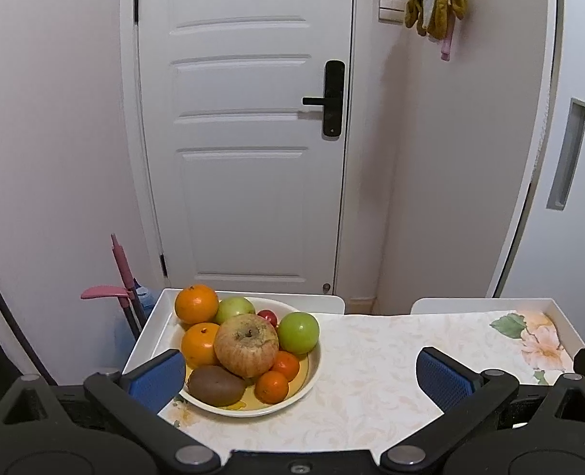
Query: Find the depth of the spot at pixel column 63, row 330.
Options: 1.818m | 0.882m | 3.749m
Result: 0.882m
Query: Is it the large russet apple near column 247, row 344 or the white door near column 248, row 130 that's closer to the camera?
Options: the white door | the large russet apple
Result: the large russet apple
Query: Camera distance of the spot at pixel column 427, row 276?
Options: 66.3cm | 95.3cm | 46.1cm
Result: 95.3cm
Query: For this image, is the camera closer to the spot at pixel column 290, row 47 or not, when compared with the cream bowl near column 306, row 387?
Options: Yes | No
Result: No
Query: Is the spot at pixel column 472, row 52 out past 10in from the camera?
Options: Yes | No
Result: Yes
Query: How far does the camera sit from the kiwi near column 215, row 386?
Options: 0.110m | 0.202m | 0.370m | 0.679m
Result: 0.370m
